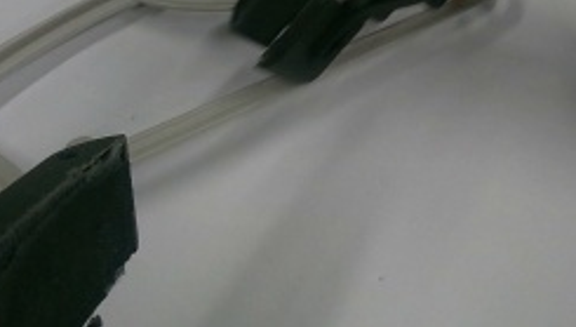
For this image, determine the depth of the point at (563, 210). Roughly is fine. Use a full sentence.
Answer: The point at (563, 210) is at a depth of 10 inches.
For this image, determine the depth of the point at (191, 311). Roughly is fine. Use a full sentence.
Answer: The point at (191, 311) is at a depth of 8 inches.
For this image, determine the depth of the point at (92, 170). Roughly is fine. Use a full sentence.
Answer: The point at (92, 170) is at a depth of 3 inches.
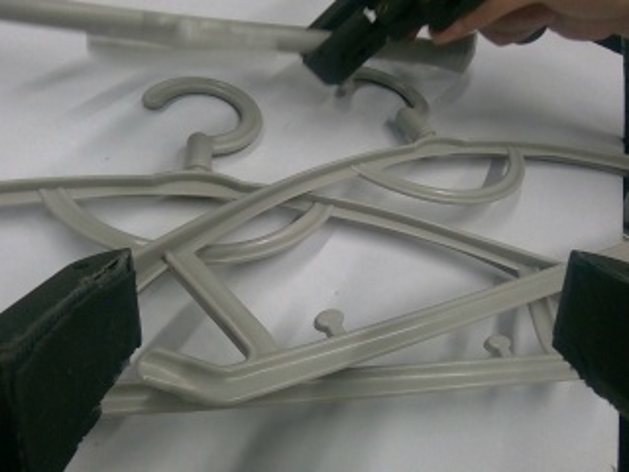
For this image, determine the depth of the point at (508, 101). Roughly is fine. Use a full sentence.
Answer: The point at (508, 101) is at a depth of 12 inches.
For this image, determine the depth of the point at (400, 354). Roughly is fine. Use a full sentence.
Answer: The point at (400, 354) is at a depth of 7 inches.
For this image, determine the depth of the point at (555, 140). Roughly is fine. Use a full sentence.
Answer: The point at (555, 140) is at a depth of 12 inches.
